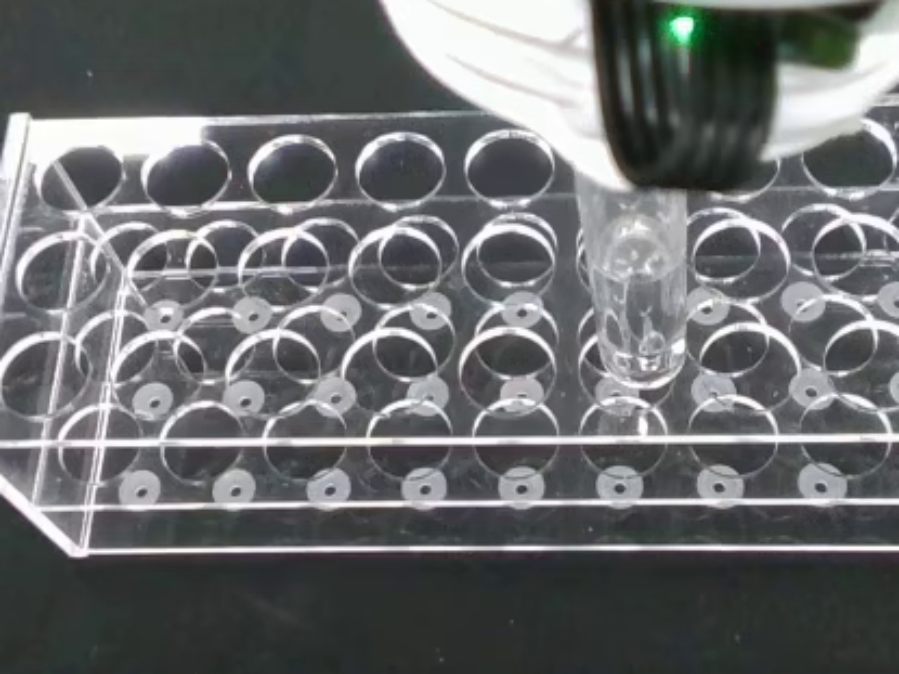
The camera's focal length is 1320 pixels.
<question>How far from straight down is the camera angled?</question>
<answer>28 deg</answer>
